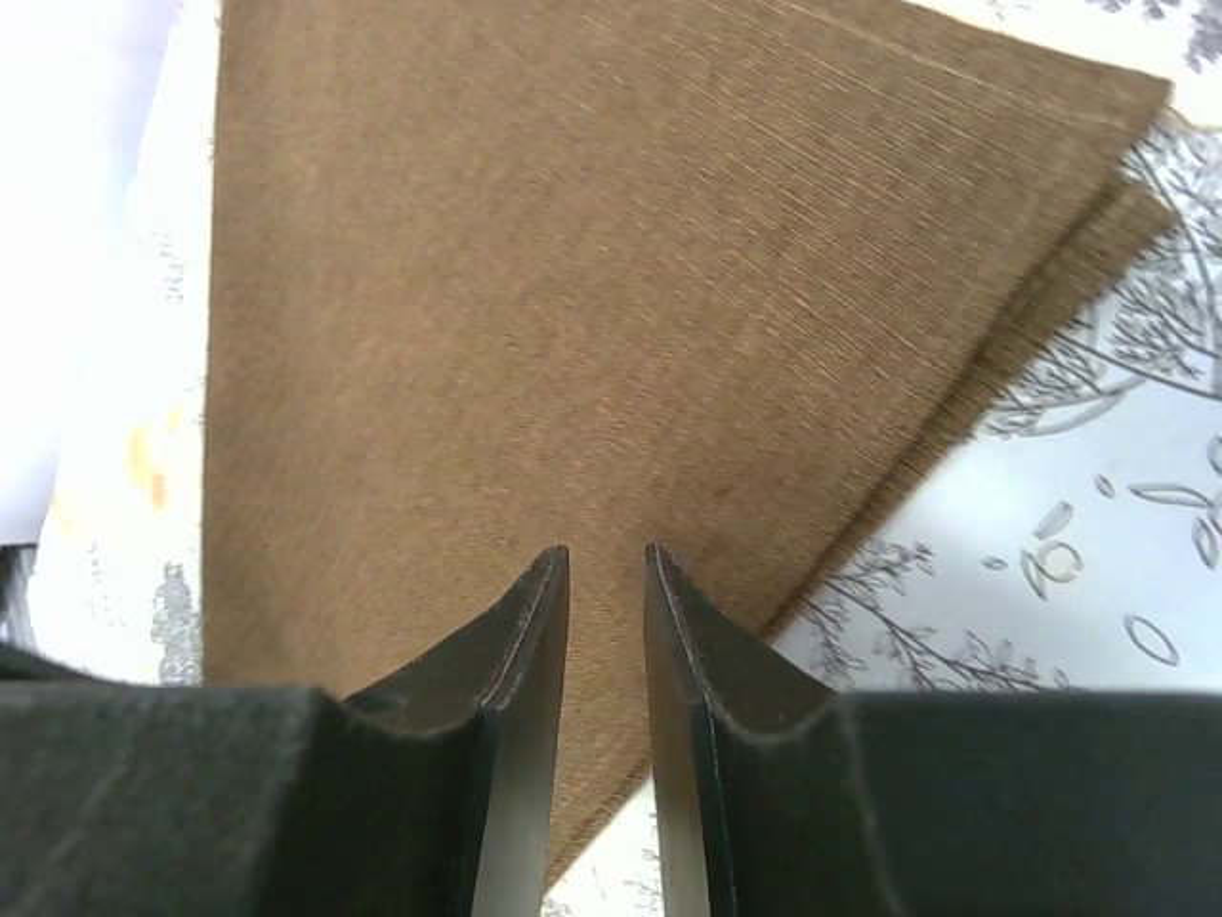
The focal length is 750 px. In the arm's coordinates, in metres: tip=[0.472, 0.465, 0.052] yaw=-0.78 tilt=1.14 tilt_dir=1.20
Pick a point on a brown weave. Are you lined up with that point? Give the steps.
Brown weave: pixel (604, 277)
Going straight down, the gripper lands at: (681, 561)
Gap right in the picture ≈ -0.020 m
Gap up in the picture ≈ 0.070 m
Picture right, in the arm's axes = (cos(yaw), sin(yaw)) = (cos(-0.78), sin(-0.78)) = (0.711, -0.703)
Picture up, in the arm's axes = (-sin(yaw), cos(yaw)) = (0.703, 0.711)
Move = gap right * picture right + gap up * picture up = -0.020 * (0.711, -0.703) + 0.070 * (0.703, 0.711) = (0.035, 0.064) m
Target = tip + move = (0.472, 0.465) + (0.035, 0.064) = (0.507, 0.529) m
Length of the move = sqrt(0.035^2 + 0.064^2) = 0.073 m
Lined up (within 0.02 m)? 0.073 >= 0.02, so no
